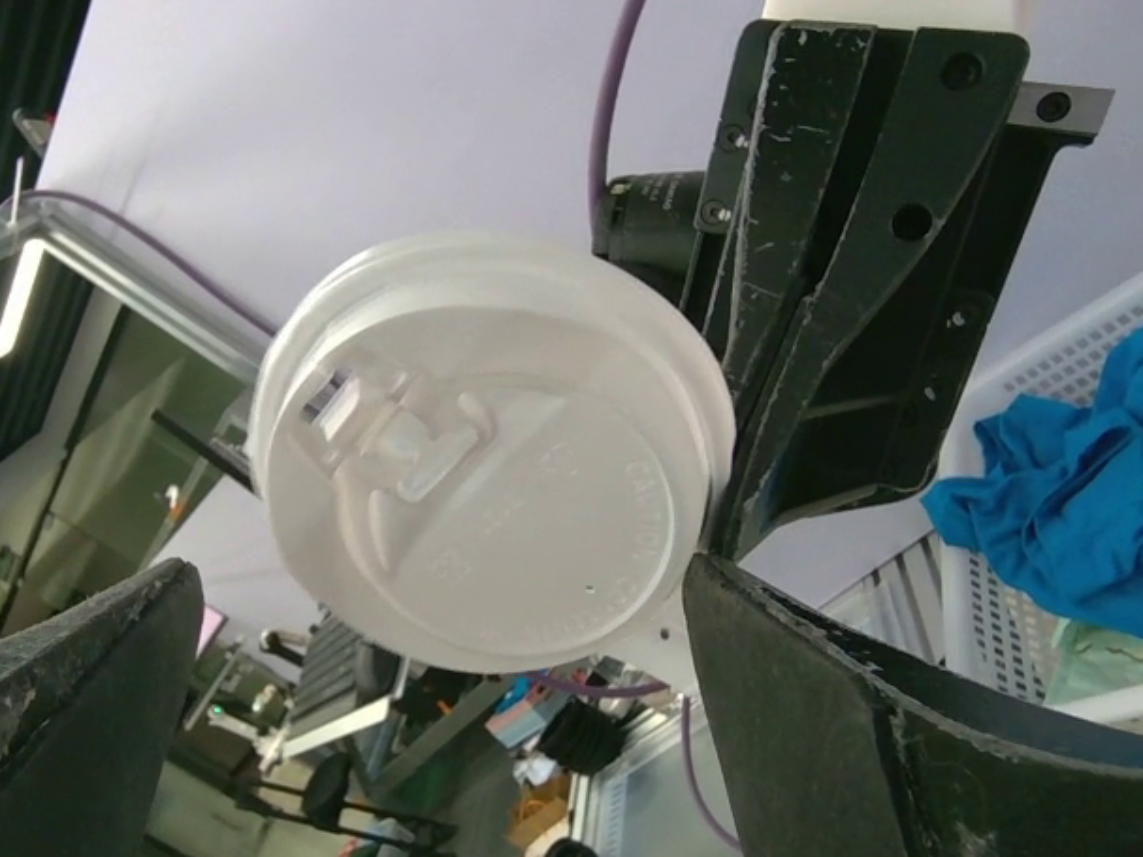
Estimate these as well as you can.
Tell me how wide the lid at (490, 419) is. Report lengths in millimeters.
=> 81 millimeters
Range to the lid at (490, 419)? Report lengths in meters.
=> 0.135 meters
